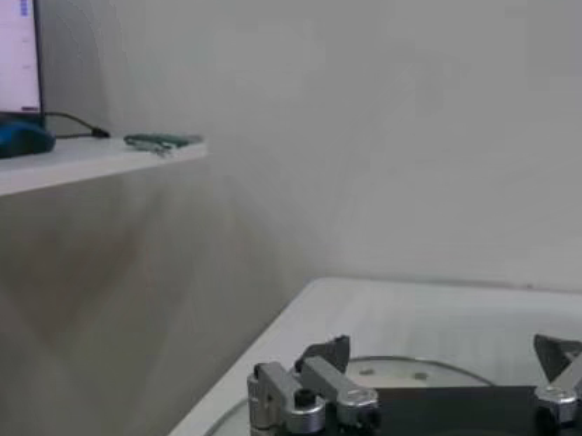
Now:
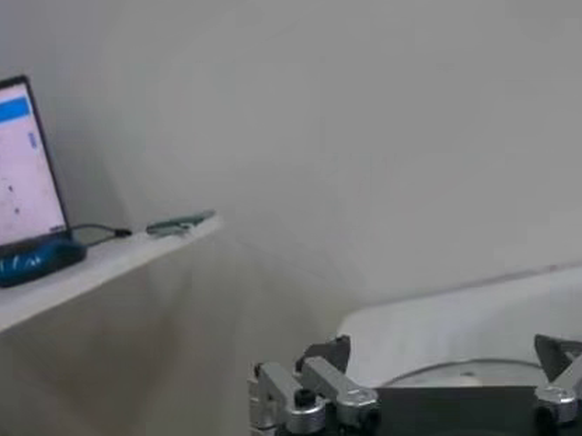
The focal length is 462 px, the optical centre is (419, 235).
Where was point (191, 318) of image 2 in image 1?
[152, 239]
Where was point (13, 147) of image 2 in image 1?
[0, 9]
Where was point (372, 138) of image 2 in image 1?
[384, 107]
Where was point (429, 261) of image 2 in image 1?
[409, 247]
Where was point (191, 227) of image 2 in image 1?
[173, 149]
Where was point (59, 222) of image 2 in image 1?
[34, 103]
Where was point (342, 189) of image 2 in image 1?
[340, 151]
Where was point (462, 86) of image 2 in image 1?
[489, 80]
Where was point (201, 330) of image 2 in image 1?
[159, 253]
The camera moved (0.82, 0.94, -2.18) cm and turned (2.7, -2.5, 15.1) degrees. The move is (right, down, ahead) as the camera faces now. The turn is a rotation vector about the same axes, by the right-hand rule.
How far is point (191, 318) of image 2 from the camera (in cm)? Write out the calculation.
Match in image 1: (152, 239)
Lens distortion: small
Corrected for the turn = (152, 239) rotated by (-2.7, 2.5, -15.1) degrees = (190, 326)
Disparity in y = 326 - 318 = 8 px, too small to triangulate
Estimated depth ≈ 79.8 cm
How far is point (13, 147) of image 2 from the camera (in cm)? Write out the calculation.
Match in image 1: (0, 9)
Lens distortion: too large to triangulate
Estimated depth ≈ 68.5 cm
